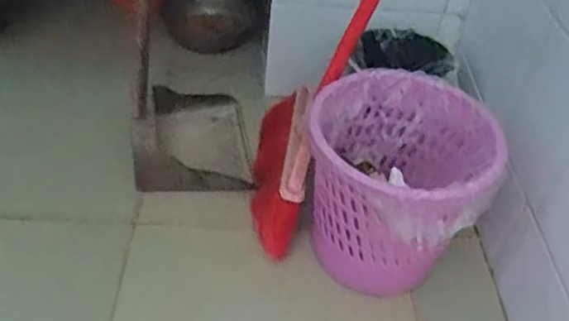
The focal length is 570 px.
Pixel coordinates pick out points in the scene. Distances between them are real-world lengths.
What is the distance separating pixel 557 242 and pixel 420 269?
16.6 centimetres

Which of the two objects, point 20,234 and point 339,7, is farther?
point 339,7

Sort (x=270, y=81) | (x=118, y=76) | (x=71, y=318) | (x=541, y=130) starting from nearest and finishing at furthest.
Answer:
(x=541, y=130) < (x=71, y=318) < (x=118, y=76) < (x=270, y=81)

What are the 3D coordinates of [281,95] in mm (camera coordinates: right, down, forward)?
(-6, -124, 1100)

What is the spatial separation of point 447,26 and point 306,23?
24.8cm

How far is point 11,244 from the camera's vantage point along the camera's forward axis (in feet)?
2.760

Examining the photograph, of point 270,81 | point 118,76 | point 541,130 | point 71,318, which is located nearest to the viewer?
point 541,130

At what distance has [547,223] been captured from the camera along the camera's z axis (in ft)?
2.280

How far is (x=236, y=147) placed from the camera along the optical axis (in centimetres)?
103.1

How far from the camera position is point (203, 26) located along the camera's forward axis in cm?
133.1

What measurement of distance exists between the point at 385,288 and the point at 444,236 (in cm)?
13.8

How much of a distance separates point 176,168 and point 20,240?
250mm

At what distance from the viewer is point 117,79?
958 millimetres

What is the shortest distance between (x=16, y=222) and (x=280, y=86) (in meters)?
0.520

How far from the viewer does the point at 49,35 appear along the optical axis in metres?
1.117

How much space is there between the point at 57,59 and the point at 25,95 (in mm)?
91

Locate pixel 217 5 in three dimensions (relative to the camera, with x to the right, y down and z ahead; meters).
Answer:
(-0.160, -0.369, 1.367)

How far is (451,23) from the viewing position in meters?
1.003

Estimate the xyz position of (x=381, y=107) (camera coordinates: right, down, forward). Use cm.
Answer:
(13.6, -7.5, 80.3)

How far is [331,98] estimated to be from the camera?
2.465 ft

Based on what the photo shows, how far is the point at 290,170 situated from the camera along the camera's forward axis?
0.811 meters

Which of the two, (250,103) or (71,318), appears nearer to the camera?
(71,318)
